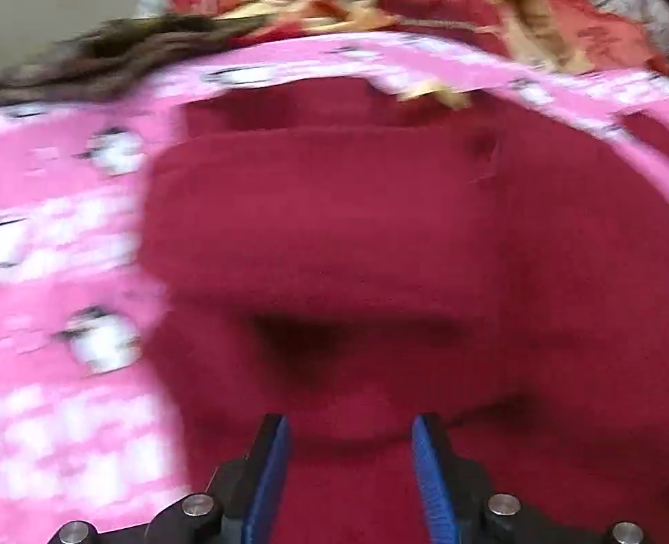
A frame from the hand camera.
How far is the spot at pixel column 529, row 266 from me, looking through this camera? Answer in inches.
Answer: 9.0 inches.
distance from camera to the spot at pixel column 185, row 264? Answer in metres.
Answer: 0.176 metres.
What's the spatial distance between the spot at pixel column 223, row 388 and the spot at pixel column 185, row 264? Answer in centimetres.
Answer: 5.6 centimetres.
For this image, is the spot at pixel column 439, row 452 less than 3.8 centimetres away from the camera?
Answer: No.
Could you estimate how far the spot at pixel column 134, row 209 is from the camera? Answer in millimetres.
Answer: 249 millimetres.
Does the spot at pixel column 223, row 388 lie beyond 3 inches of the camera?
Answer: Yes.
